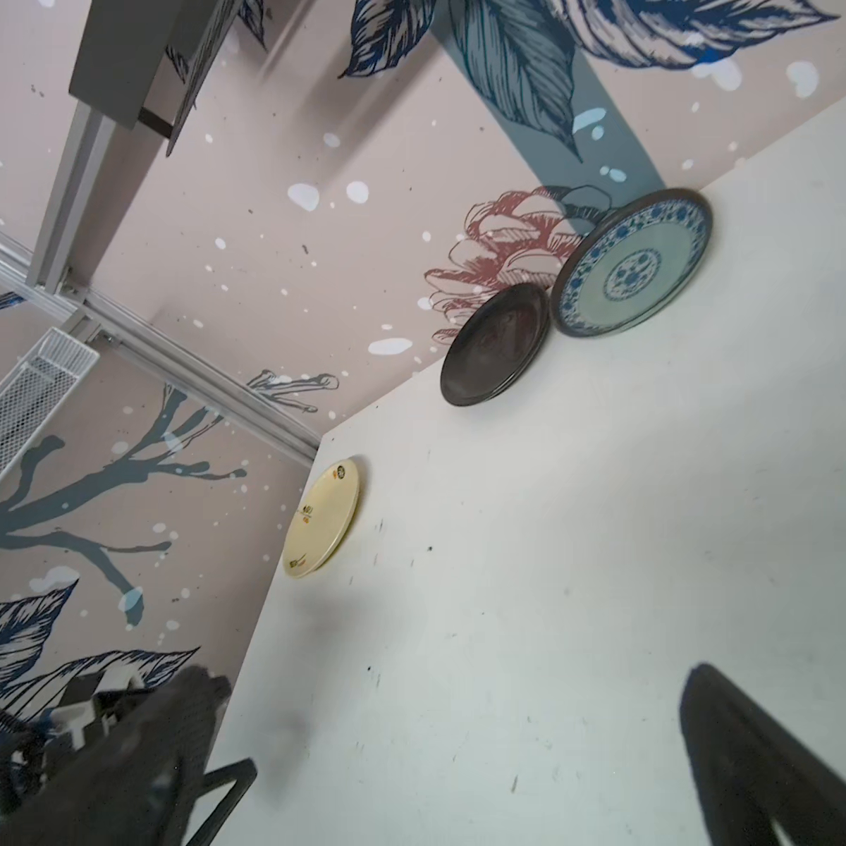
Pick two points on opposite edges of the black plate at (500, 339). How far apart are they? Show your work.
Physical size ≈ 14.8 cm
Edge pixels: (451, 403), (541, 287)
Size in the image = √((541 - 451)² + (403 - 287)²) = 147 px
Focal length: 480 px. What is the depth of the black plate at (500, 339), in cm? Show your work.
Distance from the camera = focal length × physical size / size in the image = 480 × 14.8 / 147 = 48.3 cm
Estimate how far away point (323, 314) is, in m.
0.627
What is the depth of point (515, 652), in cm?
31.8
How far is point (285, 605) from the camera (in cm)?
58.3
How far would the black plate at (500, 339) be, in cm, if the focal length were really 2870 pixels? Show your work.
Distance from the camera = focal length × physical size / size in the image = 2870 × 14.8 / 147 = 289.0 cm
